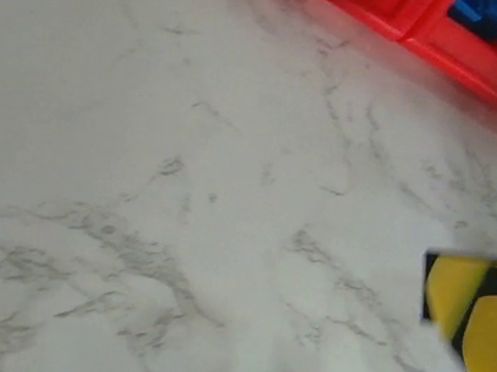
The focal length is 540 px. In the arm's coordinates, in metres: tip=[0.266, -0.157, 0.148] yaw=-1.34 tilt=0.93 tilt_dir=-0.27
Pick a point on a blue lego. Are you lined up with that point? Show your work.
Blue lego: pixel (486, 7)
Where the gripper would land if lowered straight down: (2, 307)
Error right in the image: about 0.292 m
Error up in the image: about 0.202 m
Image right, in the arm's axes = (cos(yaw), sin(yaw)) = (cos(-1.34), sin(-1.34)) = (0.229, -0.973)
Image up, in the arm's axes = (-sin(yaw), cos(yaw)) = (0.973, 0.229)
Move = error right * image right + error up * image up = 0.292 * (0.229, -0.973) + 0.202 * (0.973, 0.229) = (0.263, -0.238) m
Target = tip + move = (0.266, -0.157) + (0.263, -0.238) = (0.529, -0.395) m
Distance to move = sqrt(0.263^2 + (-0.238)^2) = 0.355 m
Lined up (within 0.02 m)? 0.355 >= 0.02, so no
